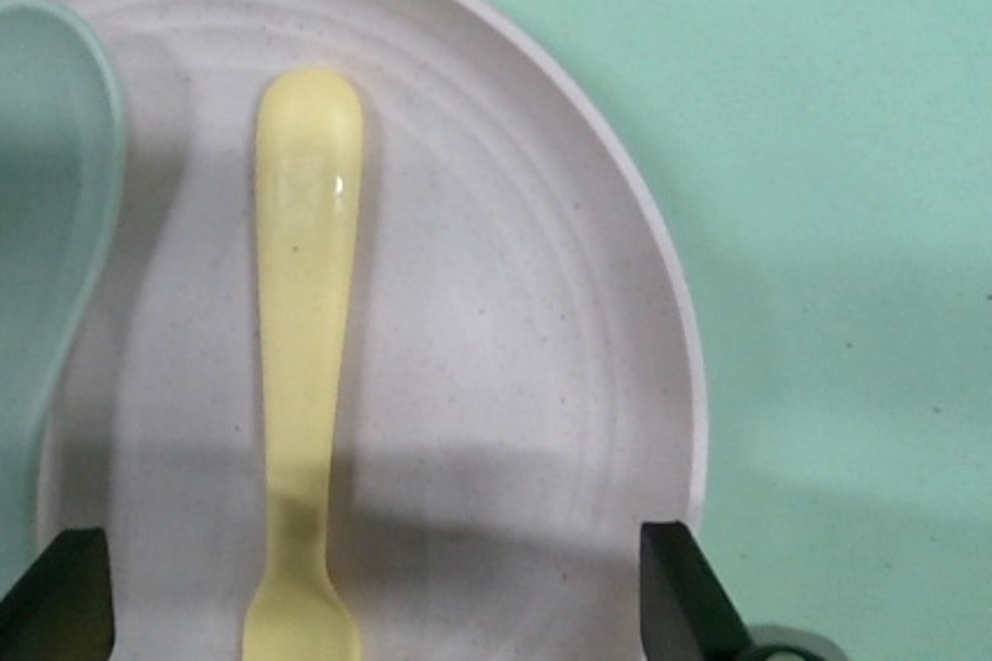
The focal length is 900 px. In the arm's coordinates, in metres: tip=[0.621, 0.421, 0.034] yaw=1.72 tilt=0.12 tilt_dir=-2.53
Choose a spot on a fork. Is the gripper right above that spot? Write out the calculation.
Fork: at (303, 420)
Going straight down, the gripper lands at: (392, 489)
Offset right in the picture: about -0.017 m
Offset up in the picture: about 0.018 m
Picture right, in the arm's axes = (cos(yaw), sin(yaw)) = (cos(1.72), sin(1.72)) = (-0.149, 0.989)
Picture up, in the arm's axes = (-sin(yaw), cos(yaw)) = (-0.989, -0.149)
Move = offset right * picture right + offset up * picture up = -0.017 * (-0.149, 0.989) + 0.018 * (-0.989, -0.149) = (-0.015, -0.019) m
Target = tip + move = (0.621, 0.421) + (-0.015, -0.019) = (0.606, 0.402) m
Length of the move = sqrt((-0.015)^2 + (-0.019)^2) = 0.024 m
Lined up (within 0.02 m)? 0.024 >= 0.02, so no
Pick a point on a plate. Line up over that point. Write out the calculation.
Plate: at (548, 347)
Going straight down, the gripper lands at: (392, 489)
Offset right in the picture: about 0.034 m
Offset up in the picture: about 0.030 m
Picture right, in the arm's axes = (cos(yaw), sin(yaw)) = (cos(1.72), sin(1.72)) = (-0.149, 0.989)
Picture up, in the arm's axes = (-sin(yaw), cos(yaw)) = (-0.989, -0.149)
Move = offset right * picture right + offset up * picture up = 0.034 * (-0.149, 0.989) + 0.030 * (-0.989, -0.149) = (-0.035, 0.029) m
Target = tip + move = (0.621, 0.421) + (-0.035, 0.029) = (0.586, 0.450) m
Length of the move = sqrt((-0.035)^2 + 0.029^2) = 0.045 m
Already lined up (within 0.02 m)? 0.045 >= 0.02, so no
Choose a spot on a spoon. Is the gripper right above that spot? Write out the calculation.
Spoon: at (24, 254)
Going straight down, the gripper lands at: (392, 489)
Offset right in the picture: about -0.069 m
Offset up in the picture: about 0.053 m
Picture right, in the arm's axes = (cos(yaw), sin(yaw)) = (cos(1.72), sin(1.72)) = (-0.149, 0.989)
Picture up, in the arm's axes = (-sin(yaw), cos(yaw)) = (-0.989, -0.149)
Move = offset right * picture right + offset up * picture up = -0.069 * (-0.149, 0.989) + 0.053 * (-0.989, -0.149) = (-0.042, -0.076) m
Target = tip + move = (0.621, 0.421) + (-0.042, -0.076) = (0.579, 0.345) m
Length of the move = sqrt((-0.042)^2 + (-0.076)^2) = 0.087 m
Lined up (within 0.02 m)? 0.087 >= 0.02, so no
